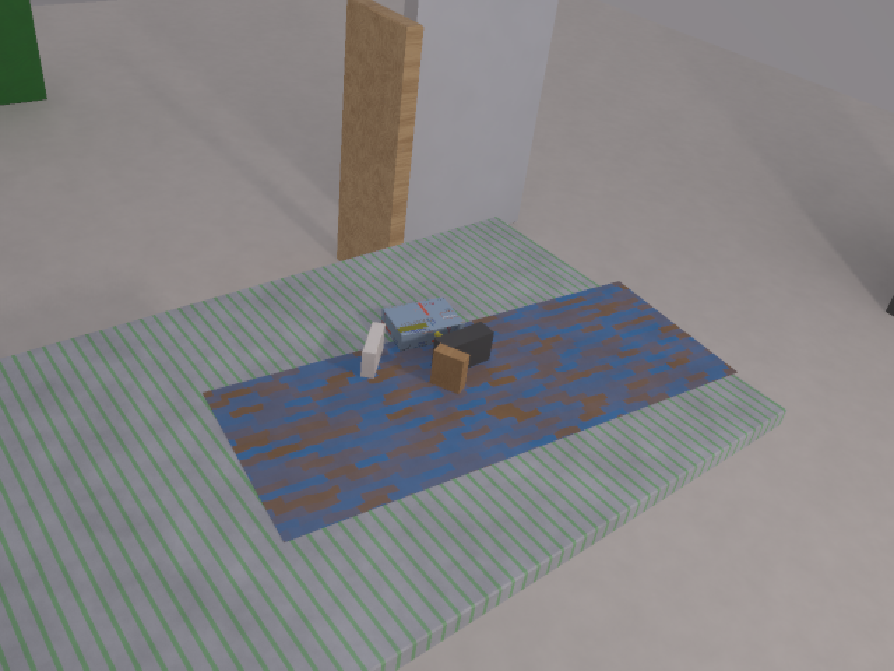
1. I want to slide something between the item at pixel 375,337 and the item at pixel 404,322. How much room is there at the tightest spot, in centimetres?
1.9
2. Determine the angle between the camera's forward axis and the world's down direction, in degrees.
54
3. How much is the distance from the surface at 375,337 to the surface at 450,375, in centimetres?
10.8
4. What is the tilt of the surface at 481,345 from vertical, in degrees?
1
